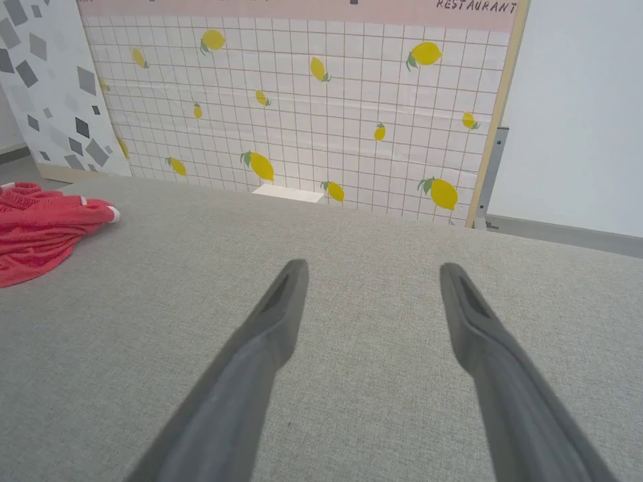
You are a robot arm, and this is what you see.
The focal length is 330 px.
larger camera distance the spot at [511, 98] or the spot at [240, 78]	the spot at [240, 78]
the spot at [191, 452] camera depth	2.2 inches
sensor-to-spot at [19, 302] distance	13.6 inches
